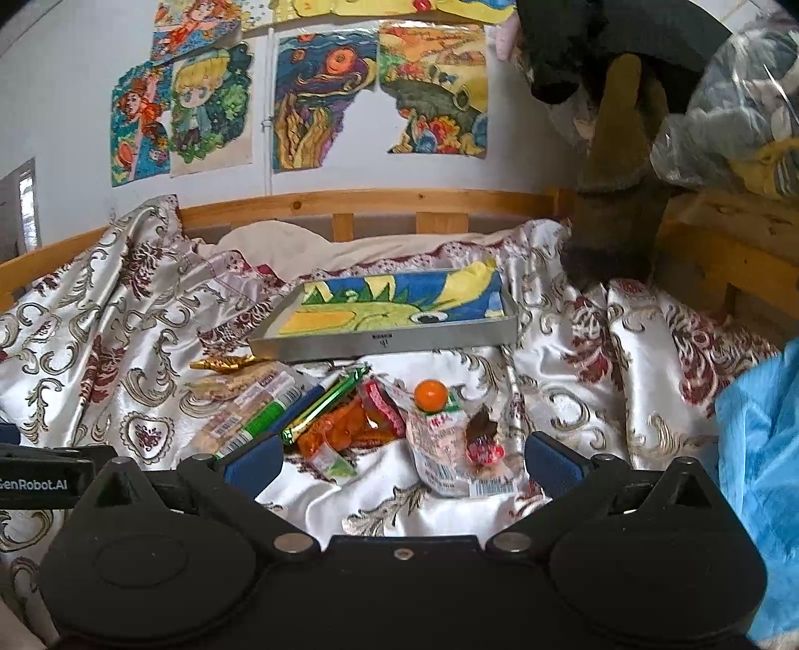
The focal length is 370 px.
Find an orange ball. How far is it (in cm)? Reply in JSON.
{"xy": [430, 393], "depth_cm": 36.3}
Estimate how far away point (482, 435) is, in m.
0.305
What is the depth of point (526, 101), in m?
0.735
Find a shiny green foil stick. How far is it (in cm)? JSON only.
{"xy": [325, 405], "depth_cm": 33.0}
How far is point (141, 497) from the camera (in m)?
0.058
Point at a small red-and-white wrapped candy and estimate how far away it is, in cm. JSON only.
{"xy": [484, 447], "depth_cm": 28.6}
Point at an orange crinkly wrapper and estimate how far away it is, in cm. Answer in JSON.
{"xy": [349, 425], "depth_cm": 30.6}
